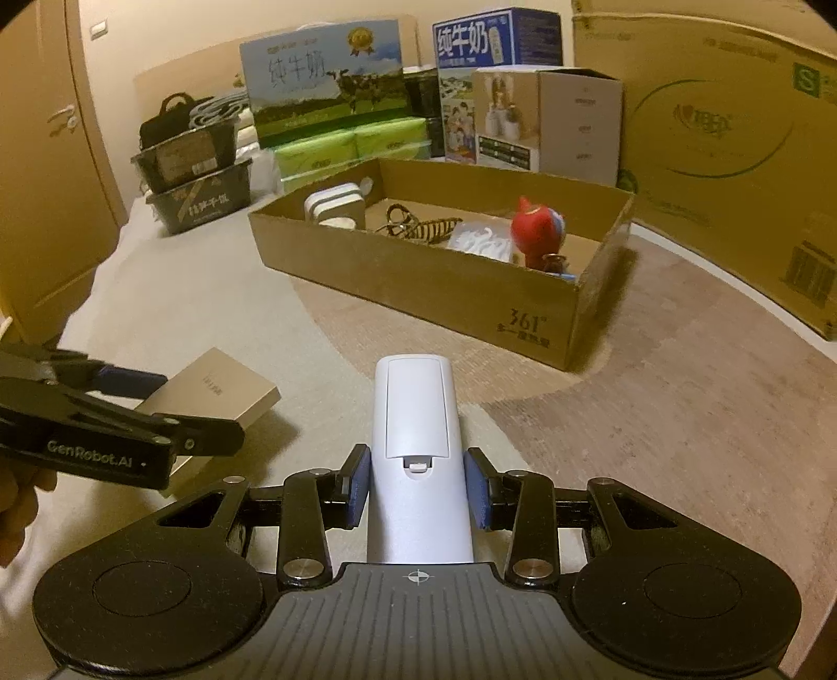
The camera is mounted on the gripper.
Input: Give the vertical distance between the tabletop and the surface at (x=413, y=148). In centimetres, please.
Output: 4.0 cm
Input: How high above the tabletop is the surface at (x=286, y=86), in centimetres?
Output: 18.9 cm
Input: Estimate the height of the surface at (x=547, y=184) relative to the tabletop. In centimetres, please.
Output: 5.3 cm
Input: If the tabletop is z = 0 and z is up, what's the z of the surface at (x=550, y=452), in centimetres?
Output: 0.0 cm
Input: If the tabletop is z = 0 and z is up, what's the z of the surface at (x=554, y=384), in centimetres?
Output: 0.0 cm
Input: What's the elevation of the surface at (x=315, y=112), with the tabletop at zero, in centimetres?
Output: 13.1 cm
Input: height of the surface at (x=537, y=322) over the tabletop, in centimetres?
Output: 3.2 cm
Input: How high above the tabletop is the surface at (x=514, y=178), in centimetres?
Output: 5.3 cm
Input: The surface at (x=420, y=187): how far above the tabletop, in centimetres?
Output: 2.3 cm
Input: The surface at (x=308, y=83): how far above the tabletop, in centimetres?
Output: 18.6 cm
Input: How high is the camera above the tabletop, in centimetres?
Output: 17.5 cm
